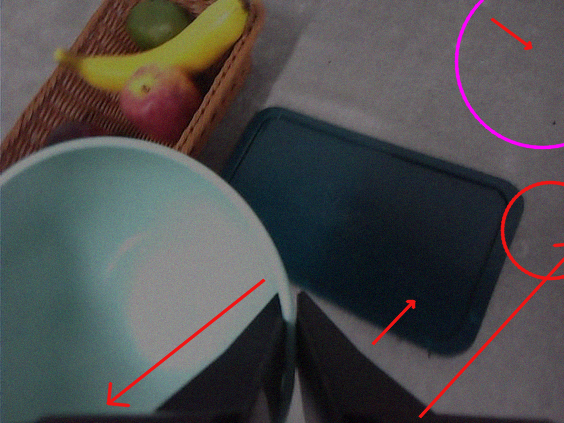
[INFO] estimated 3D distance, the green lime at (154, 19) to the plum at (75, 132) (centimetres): 14.1
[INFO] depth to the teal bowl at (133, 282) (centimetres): 16.7
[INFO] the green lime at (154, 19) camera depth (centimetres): 40.9
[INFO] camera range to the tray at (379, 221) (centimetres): 35.8
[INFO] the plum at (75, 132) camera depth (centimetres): 38.2
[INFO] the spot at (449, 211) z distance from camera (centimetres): 34.9
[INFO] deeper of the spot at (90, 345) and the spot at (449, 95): spot at (449, 95)
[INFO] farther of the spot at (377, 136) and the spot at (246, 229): spot at (377, 136)
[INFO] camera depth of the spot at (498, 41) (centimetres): 40.0
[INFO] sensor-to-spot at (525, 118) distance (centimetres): 36.8
